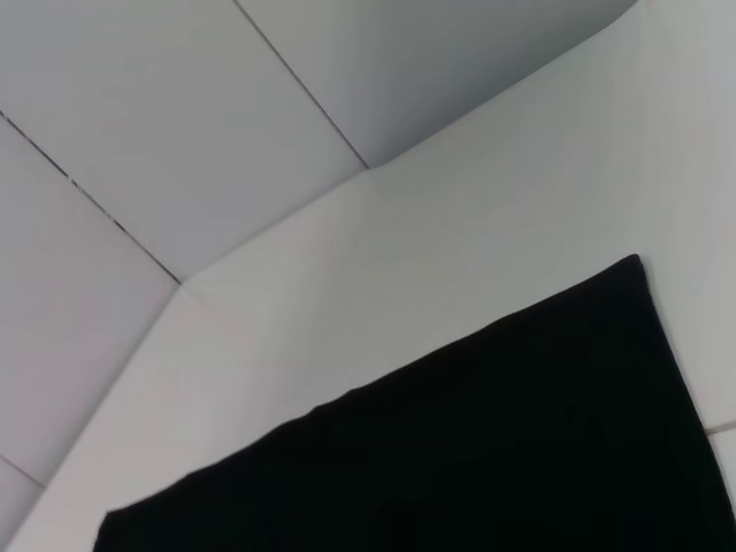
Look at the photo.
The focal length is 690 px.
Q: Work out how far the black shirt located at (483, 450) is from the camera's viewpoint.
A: 40.8 centimetres.
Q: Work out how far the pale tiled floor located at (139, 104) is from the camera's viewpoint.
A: 96.1 centimetres.
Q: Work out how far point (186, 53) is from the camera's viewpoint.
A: 90.4 centimetres.
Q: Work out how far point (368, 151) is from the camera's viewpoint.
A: 95.5 centimetres.
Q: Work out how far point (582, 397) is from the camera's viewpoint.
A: 38.8 centimetres.
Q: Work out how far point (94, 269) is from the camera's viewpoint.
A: 104.4 centimetres.
